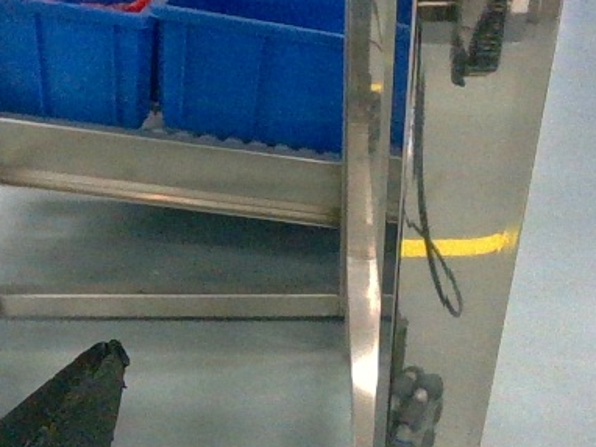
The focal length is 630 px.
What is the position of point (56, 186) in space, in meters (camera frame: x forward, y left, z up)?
(0.886, 0.338, 0.053)

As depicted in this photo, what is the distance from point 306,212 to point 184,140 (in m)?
0.197

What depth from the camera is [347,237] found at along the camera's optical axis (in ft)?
2.512

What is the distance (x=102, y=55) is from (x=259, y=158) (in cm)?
24.7

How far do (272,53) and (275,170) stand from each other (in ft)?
0.512

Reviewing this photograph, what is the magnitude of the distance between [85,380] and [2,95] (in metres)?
0.884

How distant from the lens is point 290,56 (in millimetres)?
828

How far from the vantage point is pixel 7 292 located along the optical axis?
0.930 m

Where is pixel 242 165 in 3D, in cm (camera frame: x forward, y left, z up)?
(86.0, 7.6, 7.9)

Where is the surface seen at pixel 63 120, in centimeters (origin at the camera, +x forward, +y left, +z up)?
(85.7, 31.9, 14.0)

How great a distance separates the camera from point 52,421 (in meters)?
0.082

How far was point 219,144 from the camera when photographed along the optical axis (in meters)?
0.857

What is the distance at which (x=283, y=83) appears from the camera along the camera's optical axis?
85.1 centimetres

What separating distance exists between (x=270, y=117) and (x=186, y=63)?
13.6 centimetres

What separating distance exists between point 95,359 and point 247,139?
81.4cm

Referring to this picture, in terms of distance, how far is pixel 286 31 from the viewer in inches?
31.81

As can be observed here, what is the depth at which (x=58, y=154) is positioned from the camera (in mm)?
859

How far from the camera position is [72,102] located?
86.8 centimetres
